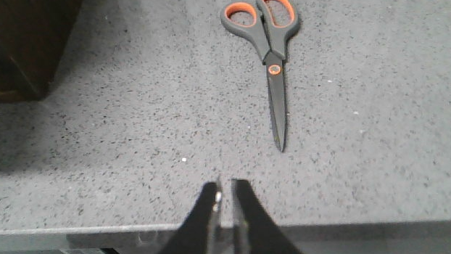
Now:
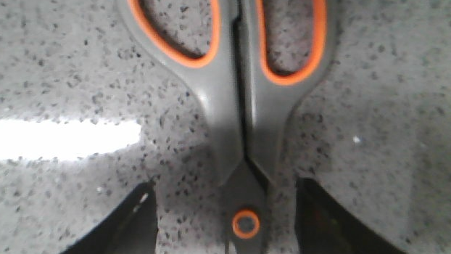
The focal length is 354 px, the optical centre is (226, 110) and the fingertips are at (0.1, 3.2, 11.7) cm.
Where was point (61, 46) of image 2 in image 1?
[200, 35]
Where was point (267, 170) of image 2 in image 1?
[281, 54]
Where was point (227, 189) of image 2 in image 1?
[265, 59]
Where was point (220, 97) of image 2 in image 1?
[258, 34]
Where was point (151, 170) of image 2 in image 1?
[233, 65]
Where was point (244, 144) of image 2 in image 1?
[270, 47]
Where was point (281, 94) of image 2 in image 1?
[281, 30]
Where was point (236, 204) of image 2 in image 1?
[269, 63]
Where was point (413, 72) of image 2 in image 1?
[335, 28]
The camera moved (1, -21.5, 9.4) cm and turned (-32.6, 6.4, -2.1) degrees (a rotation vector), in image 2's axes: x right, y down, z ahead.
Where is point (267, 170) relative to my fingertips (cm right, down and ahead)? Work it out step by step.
Same point in image 1: (281, 54)
Lens distortion: small
Corrected for the turn = (281, 54) rotated by (32.6, -6.4, 2.1) degrees = (258, -199)
Shift in y = -199 − 170 = -369 px
Pixels from centre = -199 − 110 = -309 px
Depth = (focal length × move down − pixels from centre × move ahead) / shift = (354 × (-21.5) − (-309) × 9.4) / (-369) = (-7611 − (-2904.6)) / (-369) = -4706.4 / (-369) = 12.8 cm
Right of the camera = (x − centre x) × depth / focal length = (267 − 226) × 12.8 / 354 = 1.5 cm
Down from the camera = (y − centre y) × depth / focal length = (170 − 110) × 12.8 / 354 = 2.2 cm
From the fingertips = (right, down, depth) − fingertips = (1.5, 2.2, 12.8) − (0.1, 3.2, 11.7) = (1.4, -1.0, 1.1) cm
Is that point where the fingertips would close? maybe
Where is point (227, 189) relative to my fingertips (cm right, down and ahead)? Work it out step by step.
Same point in image 1: (265, 59)
Lens distortion: small
Corrected for the turn = (265, 59) rotated by (32.6, -6.4, 2.1) degrees = (237, -193)
Shift in y = -193 − 189 = -382 px
Pixels from centre = -193 − 110 = -303 px
Depth = (focal length × move down − pixels from centre × move ahead) / shift = (354 × (-21.5) − (-303) × 9.4) / (-382) = (-7611 − (-2848.2)) / (-382) = -4762.8 / (-382) = 12.5 cm
Right of the camera = (x − centre x) × depth / focal length = (227 − 226) × 12.5 / 354 = 0.0 cm
Down from the camera = (y − centre y) × depth / focal length = (189 − 110) × 12.5 / 354 = 2.8 cm
From the fingertips = (right, down, depth) − fingertips = (0.0, 2.8, 12.5) − (0.1, 3.2, 11.7) = (-0.1, -0.4, 0.8) cm
Is that point where the fingertips would close? maybe
